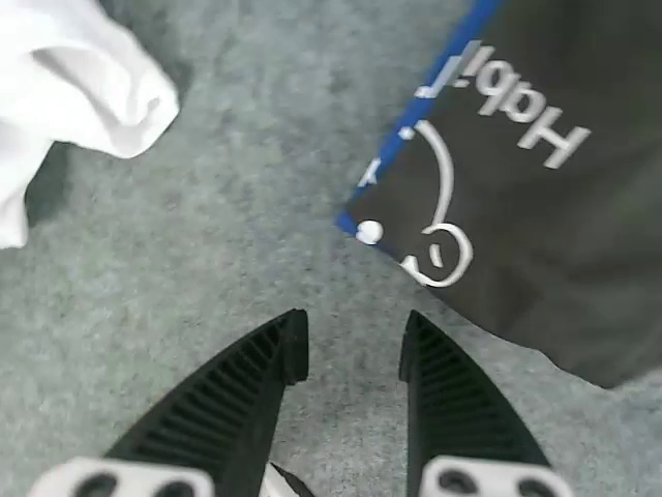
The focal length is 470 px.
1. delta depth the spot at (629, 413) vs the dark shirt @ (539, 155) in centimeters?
In this image, the spot at (629, 413) is behind the dark shirt @ (539, 155) by roughly 8.8 centimetres.
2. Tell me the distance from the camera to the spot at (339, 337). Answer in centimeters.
The camera is separated from the spot at (339, 337) by 25.5 centimetres.
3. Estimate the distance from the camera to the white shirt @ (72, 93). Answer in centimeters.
From the viewpoint of this photo, the white shirt @ (72, 93) is 17.5 centimetres away.
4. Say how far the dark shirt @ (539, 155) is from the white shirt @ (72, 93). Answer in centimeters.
As the crow flies, the dark shirt @ (539, 155) to the white shirt @ (72, 93) is 18.2 centimetres.
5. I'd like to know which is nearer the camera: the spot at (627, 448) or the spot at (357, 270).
Of the spot at (627, 448) and the spot at (357, 270), nearest the camera position is the spot at (357, 270).
